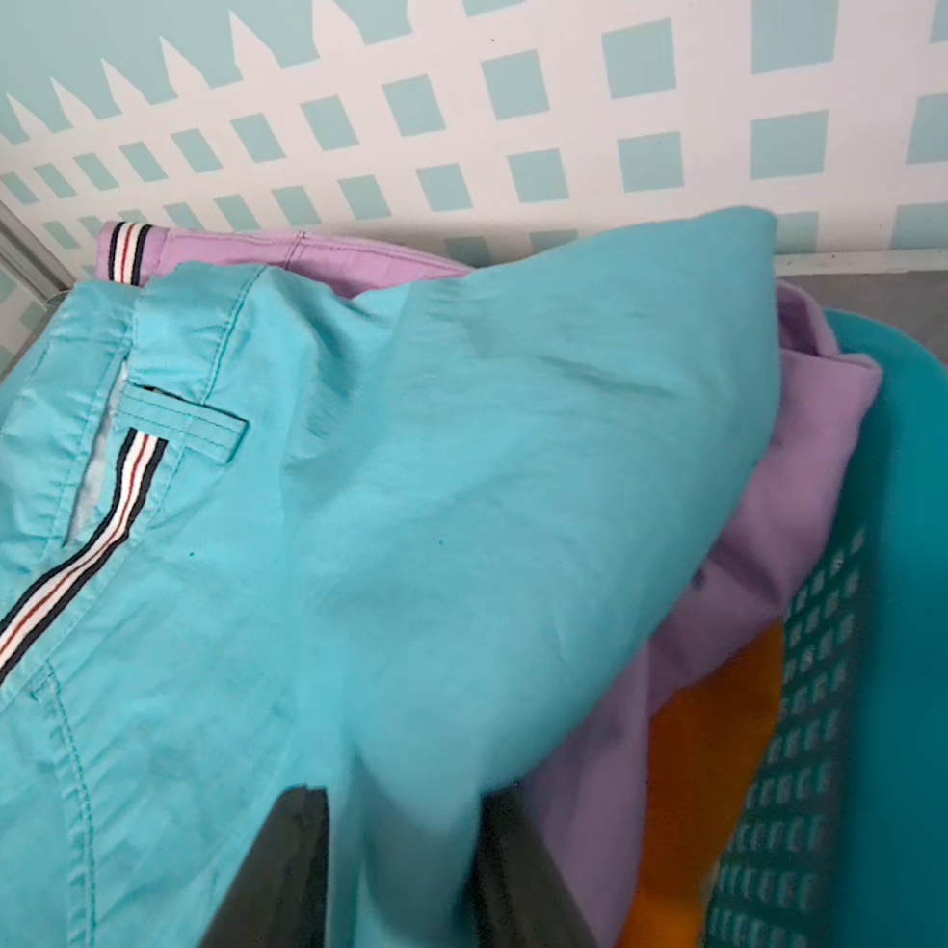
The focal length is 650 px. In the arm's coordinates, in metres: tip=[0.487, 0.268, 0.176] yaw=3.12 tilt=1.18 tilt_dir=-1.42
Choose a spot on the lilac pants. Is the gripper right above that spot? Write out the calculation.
Lilac pants: at (795, 466)
Spot straight below the gripper: (400, 843)
Error right in the image: about 0.080 m
Error up in the image: about 0.076 m
Image right, in the arm's axes = (cos(yaw), sin(yaw)) = (cos(3.12), sin(3.12)) = (-1.000, 0.022)
Image up, in the arm's axes = (-sin(yaw), cos(yaw)) = (-0.022, -1.000)
Move = error right * image right + error up * image up = 0.080 * (-1.000, 0.022) + 0.076 * (-0.022, -1.000) = (-0.082, -0.074) m
New position = tip + move = (0.487, 0.268) + (-0.082, -0.074) = (0.405, 0.194) m
Length of the move = sqrt((-0.082)^2 + (-0.074)^2) = 0.110 m
Lined up (within 0.02 m)? 0.110 >= 0.02, so no
